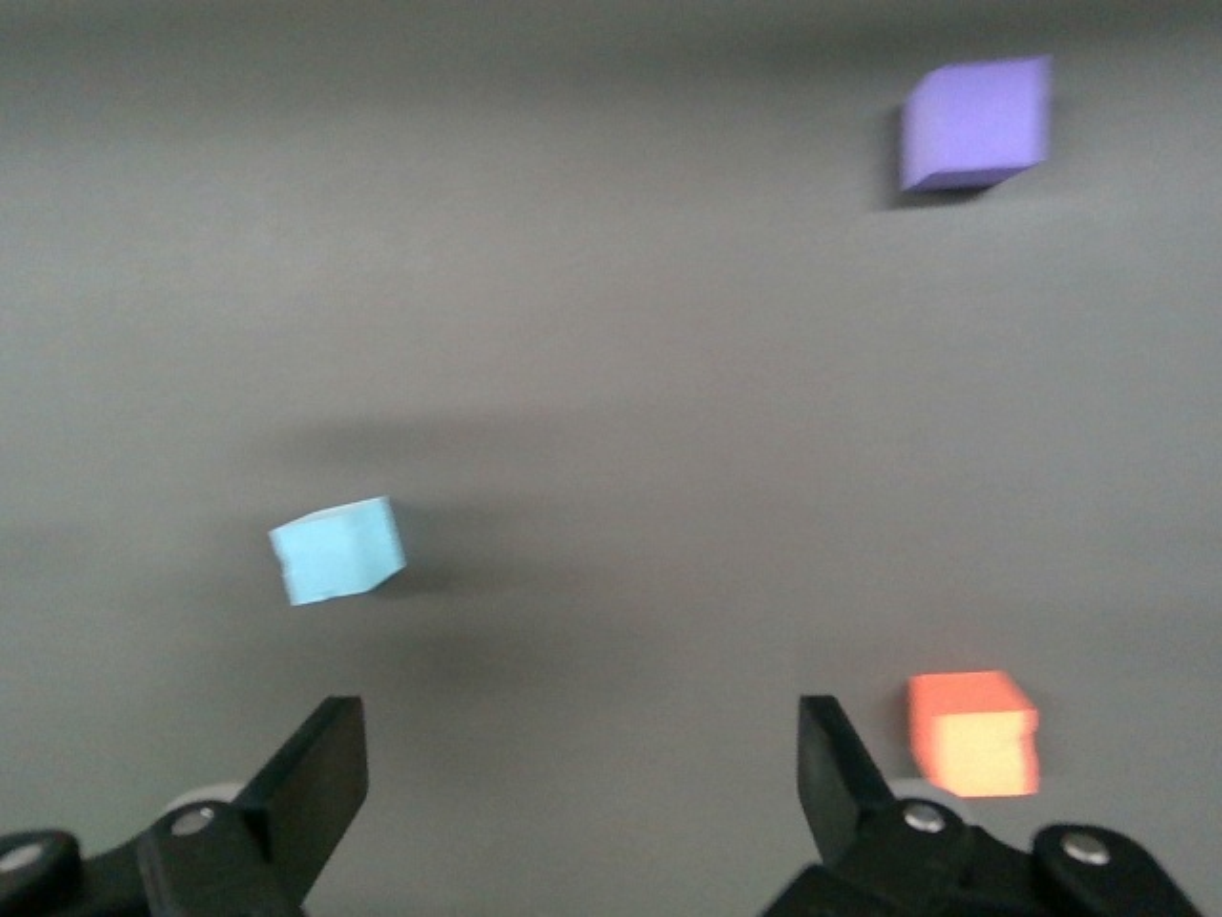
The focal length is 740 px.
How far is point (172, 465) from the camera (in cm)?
60.0
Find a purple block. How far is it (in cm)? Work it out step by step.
Position in the image: (974, 115)
Opposite edges: (904, 123), (1047, 123)
Apparent size = 1047 - 904 = 143 px
Actual size ≈ 8.4 cm
Depth = focal length · actual size / apparent size = 740 · 8.4 / 143 = 43.5 cm
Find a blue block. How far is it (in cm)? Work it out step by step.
Position in the image: (337, 553)
Opposite edges: (283, 568), (397, 535)
Apparent size = √((397 - 283)² + (568 - 535)²) = 119 px
Actual size ≈ 8.8 cm
Depth = focal length · actual size / apparent size = 740 · 8.8 / 119 = 54.7 cm
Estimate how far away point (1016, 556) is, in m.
0.535
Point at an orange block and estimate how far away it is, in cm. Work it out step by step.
Position in the image: (974, 721)
Opposite edges: (973, 673), (973, 795)
Apparent size = 795 - 673 = 122 px
Actual size ≈ 8.4 cm
Depth = focal length · actual size / apparent size = 740 · 8.4 / 122 = 51.0 cm
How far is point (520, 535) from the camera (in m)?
0.576
